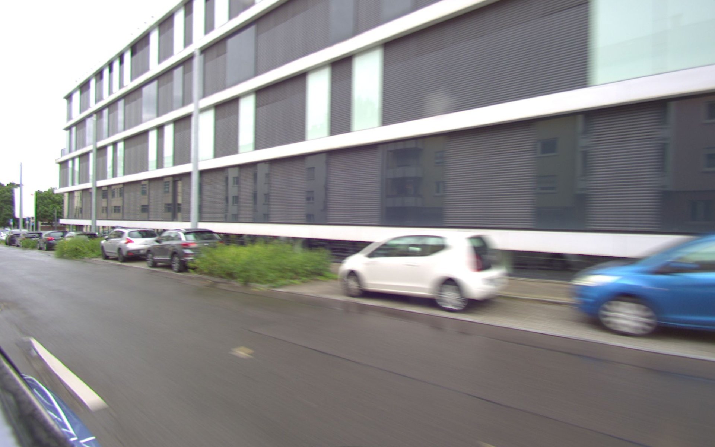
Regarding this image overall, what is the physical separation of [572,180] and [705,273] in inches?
214

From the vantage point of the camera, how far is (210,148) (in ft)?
72.4

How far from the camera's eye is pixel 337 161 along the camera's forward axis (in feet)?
50.1

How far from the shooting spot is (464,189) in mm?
11691

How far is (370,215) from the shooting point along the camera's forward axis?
14.2 meters

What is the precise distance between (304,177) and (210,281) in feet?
21.9

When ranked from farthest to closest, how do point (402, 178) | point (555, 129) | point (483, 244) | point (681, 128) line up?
point (402, 178), point (555, 129), point (681, 128), point (483, 244)

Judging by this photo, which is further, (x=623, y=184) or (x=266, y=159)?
(x=266, y=159)

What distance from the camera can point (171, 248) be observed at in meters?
13.7

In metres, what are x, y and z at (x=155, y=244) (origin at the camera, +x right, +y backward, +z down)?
(-7.95, -15.02, 0.85)

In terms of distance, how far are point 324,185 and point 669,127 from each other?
1116cm

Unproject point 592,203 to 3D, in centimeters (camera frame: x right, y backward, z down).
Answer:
(611, -944, -47)

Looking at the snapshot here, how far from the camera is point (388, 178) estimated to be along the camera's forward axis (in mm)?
13602

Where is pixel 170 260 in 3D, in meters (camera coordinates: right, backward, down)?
(-6.74, -13.82, 1.37)

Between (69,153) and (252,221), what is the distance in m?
36.8

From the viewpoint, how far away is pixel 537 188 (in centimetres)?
1024

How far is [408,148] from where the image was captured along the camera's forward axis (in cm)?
1300

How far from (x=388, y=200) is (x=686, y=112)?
827 cm

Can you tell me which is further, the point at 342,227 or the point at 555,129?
the point at 342,227

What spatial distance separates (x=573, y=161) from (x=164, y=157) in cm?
2530

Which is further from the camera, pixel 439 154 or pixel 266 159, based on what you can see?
pixel 266 159

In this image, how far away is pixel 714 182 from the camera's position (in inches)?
315

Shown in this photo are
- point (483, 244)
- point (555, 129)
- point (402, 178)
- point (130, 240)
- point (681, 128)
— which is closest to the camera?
point (483, 244)
